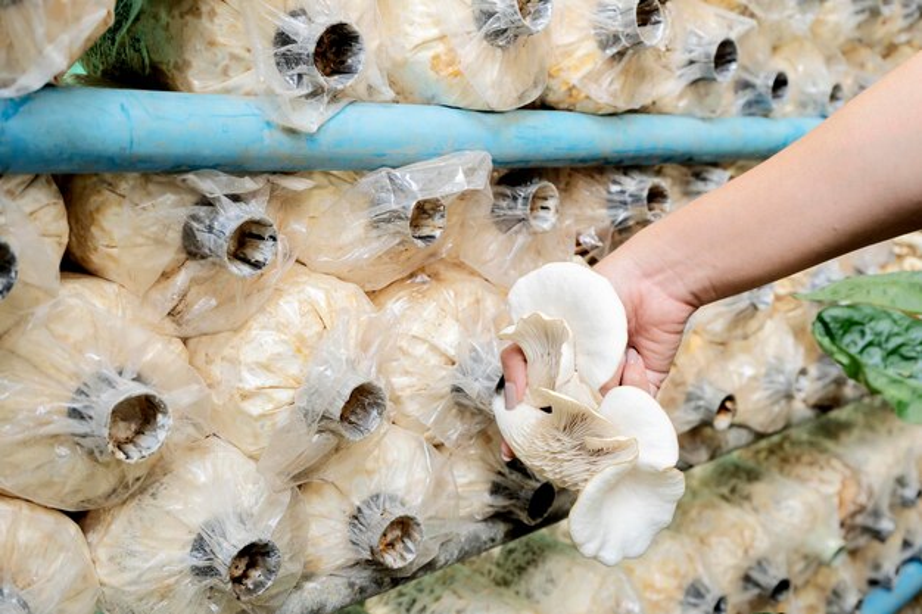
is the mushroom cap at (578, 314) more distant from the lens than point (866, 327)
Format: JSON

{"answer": false}

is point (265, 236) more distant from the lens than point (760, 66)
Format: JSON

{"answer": false}

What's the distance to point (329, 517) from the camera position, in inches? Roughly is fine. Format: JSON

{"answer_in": 34}

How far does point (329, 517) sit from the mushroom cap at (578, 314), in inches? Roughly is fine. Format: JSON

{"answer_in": 8}

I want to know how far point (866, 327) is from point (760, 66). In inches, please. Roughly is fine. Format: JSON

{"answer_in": 8}

